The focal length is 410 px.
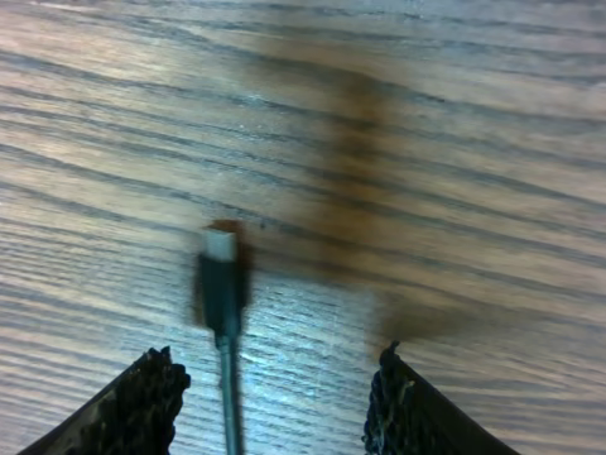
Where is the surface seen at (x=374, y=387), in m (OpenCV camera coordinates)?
(0.018, 0.040, 0.103)

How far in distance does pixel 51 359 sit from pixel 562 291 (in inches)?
5.49

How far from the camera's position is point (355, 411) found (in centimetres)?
11.7

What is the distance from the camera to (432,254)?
0.100 m

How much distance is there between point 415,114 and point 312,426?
0.294 ft

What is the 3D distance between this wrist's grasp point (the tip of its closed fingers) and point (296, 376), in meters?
0.020

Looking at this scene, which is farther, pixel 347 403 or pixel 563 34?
pixel 347 403

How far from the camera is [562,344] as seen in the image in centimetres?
10.7

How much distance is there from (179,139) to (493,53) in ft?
0.229

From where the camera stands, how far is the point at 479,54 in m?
0.086

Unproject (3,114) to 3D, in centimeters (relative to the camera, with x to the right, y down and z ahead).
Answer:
(-7.2, -2.7, 9.4)

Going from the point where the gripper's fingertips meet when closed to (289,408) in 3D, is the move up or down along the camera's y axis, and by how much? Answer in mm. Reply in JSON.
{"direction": "down", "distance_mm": 17}

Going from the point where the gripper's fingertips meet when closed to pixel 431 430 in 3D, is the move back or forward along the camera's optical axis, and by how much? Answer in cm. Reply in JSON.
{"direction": "back", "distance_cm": 3.0}

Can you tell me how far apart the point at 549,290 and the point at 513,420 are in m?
0.040

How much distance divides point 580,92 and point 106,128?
0.104 metres

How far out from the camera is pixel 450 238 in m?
0.099

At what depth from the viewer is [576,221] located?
0.097 meters

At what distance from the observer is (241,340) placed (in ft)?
0.363

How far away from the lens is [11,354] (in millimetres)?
116

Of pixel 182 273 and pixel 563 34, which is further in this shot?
pixel 182 273

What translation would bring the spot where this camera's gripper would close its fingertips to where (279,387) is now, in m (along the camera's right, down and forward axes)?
(-0.001, 0.010, 0.020)

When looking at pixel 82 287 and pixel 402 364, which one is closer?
pixel 402 364

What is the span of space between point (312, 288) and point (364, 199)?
0.087 feet

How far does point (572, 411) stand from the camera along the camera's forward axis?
11.3 centimetres

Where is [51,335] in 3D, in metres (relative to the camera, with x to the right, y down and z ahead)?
(-0.073, 0.031, 0.113)
